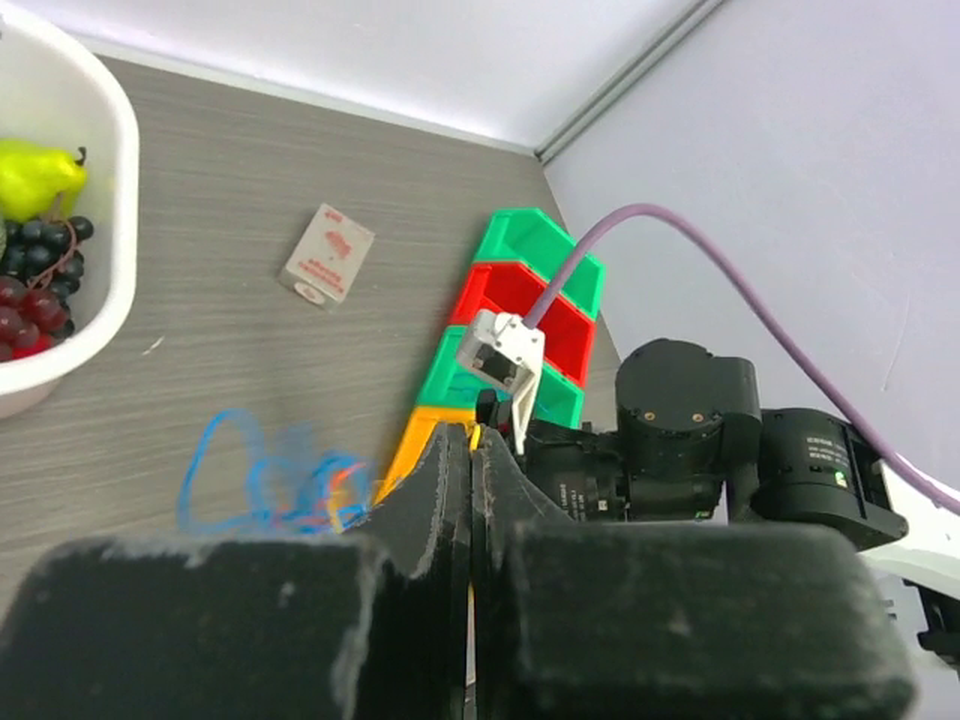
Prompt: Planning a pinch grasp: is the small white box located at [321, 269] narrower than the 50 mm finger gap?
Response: no

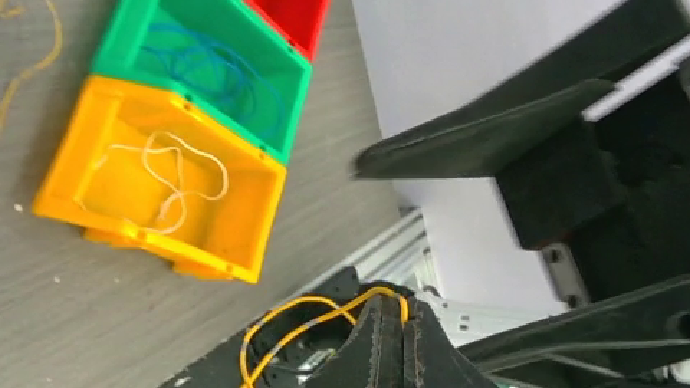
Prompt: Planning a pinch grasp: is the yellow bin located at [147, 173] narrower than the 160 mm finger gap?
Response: yes

